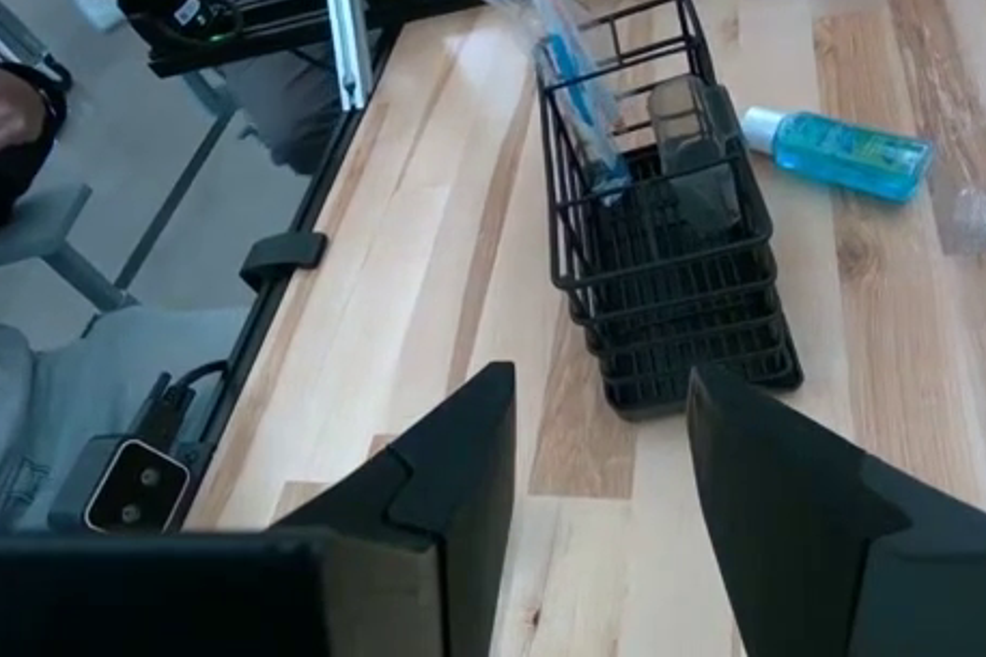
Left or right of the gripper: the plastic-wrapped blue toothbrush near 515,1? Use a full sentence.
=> The plastic-wrapped blue toothbrush near 515,1 lies to the gripper's left.
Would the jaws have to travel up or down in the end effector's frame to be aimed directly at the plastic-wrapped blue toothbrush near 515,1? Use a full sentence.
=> In the gripper's frame, the vertical direction toward the plastic-wrapped blue toothbrush near 515,1 is up.
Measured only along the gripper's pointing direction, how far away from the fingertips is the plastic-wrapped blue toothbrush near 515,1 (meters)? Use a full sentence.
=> In the pointing direction, the distance still to close between the jaws and the plastic-wrapped blue toothbrush near 515,1 is 0.177 m.
